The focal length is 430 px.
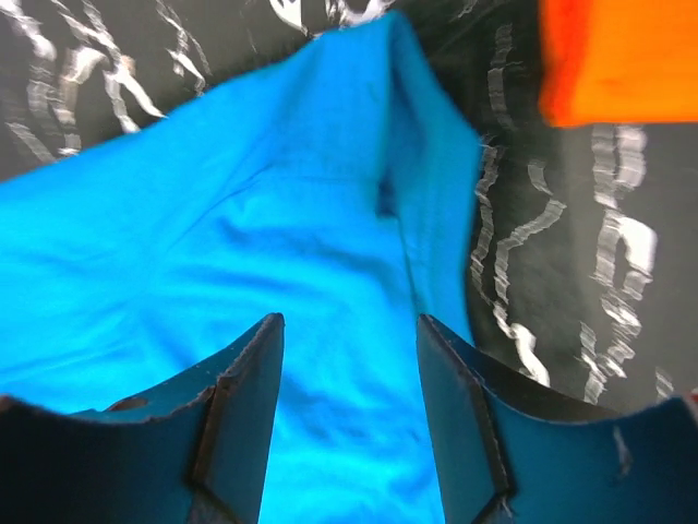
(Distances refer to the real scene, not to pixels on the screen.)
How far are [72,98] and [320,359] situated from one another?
0.191 meters

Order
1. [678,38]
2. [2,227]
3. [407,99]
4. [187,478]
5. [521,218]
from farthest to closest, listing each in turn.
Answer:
[2,227]
[521,218]
[407,99]
[678,38]
[187,478]

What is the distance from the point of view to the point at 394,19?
16.5 cm

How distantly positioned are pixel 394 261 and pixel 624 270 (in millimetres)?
112

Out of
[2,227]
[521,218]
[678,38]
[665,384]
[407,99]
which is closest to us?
[678,38]

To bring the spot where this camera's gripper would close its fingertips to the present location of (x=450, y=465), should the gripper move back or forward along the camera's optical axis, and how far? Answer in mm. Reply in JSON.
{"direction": "back", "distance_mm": 48}

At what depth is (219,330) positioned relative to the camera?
0.825ft

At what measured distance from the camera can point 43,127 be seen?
22.7 cm

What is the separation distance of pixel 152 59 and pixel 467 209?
0.168 meters

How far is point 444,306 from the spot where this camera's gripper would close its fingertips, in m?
0.089

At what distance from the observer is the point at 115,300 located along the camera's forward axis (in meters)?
0.257

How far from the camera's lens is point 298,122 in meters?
0.193

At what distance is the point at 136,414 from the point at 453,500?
7.4cm

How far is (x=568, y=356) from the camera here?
228mm

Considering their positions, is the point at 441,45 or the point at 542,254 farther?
the point at 542,254

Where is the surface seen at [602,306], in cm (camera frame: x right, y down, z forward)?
(12.6, 2.0, 21.5)

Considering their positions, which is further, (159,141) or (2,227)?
(2,227)

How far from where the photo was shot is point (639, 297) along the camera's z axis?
0.210 metres

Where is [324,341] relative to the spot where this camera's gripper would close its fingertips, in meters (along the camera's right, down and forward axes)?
(-0.015, 0.023, 0.094)

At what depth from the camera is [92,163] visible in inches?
8.88

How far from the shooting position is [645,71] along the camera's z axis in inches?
5.80

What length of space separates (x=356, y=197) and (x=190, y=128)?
87 mm

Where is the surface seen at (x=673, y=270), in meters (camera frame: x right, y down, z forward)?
(0.153, 0.002, 0.202)

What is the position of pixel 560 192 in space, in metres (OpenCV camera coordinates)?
(0.096, -0.034, 0.198)

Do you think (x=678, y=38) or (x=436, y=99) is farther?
(x=436, y=99)

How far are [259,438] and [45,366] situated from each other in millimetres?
261

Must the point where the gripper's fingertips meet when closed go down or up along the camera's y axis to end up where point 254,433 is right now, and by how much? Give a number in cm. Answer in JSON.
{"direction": "down", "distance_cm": 2.2}
